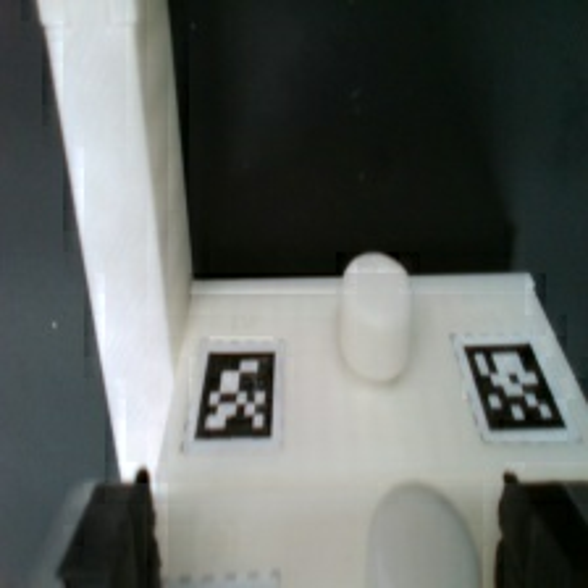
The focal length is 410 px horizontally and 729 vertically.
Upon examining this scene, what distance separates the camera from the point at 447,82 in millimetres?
122

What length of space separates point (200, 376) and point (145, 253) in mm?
26

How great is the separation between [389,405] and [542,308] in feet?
0.224

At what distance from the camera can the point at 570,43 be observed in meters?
0.120

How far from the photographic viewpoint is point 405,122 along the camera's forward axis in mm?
126

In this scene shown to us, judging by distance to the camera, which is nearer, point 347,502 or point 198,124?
point 347,502

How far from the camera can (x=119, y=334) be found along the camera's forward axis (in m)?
0.111

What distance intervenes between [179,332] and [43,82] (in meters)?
0.057

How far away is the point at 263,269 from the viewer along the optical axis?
0.458ft

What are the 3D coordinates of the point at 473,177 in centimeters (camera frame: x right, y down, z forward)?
(5.5, -2.0, 13.1)

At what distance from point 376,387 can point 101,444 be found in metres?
0.108

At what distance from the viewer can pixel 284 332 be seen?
12.8 centimetres

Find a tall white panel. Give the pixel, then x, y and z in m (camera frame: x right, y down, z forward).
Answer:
(119, 185), at (-0.043, -0.014, 0.099)

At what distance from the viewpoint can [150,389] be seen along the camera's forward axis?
0.383ft

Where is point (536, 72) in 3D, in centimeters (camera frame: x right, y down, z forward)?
(7.0, -3.6, 12.2)

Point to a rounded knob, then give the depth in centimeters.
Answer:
(376, 316), 11.2 centimeters

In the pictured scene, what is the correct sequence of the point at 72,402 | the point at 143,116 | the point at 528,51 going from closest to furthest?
1. the point at 143,116
2. the point at 528,51
3. the point at 72,402

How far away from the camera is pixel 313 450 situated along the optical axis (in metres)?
0.108

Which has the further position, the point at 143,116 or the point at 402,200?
the point at 402,200
